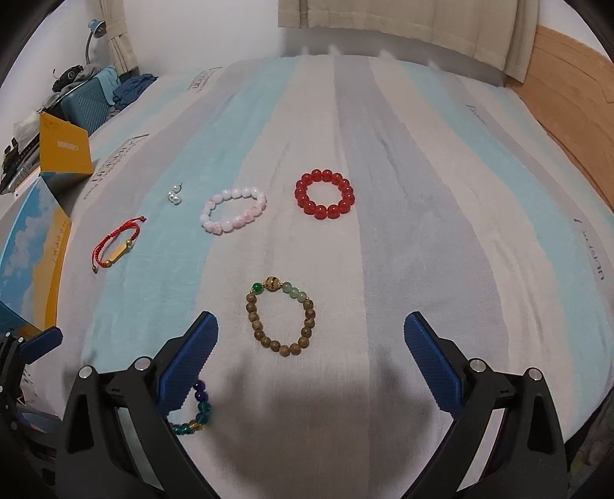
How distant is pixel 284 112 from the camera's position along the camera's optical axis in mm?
436

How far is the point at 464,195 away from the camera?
274 mm

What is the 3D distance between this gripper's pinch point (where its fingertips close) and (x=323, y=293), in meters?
0.067

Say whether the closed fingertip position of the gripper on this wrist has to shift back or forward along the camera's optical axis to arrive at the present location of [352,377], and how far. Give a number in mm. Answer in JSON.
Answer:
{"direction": "forward", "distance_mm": 26}

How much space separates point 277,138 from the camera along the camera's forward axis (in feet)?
1.173

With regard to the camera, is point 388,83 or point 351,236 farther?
point 388,83

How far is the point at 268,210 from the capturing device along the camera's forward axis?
0.823 ft

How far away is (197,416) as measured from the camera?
13.0 centimetres

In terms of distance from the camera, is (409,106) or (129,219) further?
(409,106)

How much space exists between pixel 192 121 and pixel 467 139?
62.8 centimetres

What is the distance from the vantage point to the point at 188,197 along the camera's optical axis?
0.269 m

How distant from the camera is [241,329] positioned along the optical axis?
0.176 meters

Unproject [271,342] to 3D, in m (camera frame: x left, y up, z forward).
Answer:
(0.032, -0.070, 0.168)

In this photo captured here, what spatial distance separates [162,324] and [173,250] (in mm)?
81

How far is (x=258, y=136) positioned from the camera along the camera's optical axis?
367mm

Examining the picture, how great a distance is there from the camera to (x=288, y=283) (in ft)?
0.644

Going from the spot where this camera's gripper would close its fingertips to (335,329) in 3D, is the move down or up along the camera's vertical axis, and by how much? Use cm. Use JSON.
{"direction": "down", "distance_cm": 2.5}

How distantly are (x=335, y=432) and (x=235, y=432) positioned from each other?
7.3 centimetres

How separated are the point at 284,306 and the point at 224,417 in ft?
0.343

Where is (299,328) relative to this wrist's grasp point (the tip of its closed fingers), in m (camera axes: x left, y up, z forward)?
(0.012, -0.025, 0.049)

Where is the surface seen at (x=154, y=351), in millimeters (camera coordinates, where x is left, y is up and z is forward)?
(140, -89, 159)

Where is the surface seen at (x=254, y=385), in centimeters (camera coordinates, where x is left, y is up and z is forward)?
(4.4, -10.0, 15.1)

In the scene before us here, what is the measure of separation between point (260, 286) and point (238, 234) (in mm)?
66

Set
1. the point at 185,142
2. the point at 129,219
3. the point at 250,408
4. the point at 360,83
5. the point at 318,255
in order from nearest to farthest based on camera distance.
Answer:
the point at 250,408 < the point at 318,255 < the point at 129,219 < the point at 185,142 < the point at 360,83

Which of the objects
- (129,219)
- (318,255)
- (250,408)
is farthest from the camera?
(129,219)

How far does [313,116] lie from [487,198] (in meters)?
0.350

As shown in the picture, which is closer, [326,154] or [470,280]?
[470,280]
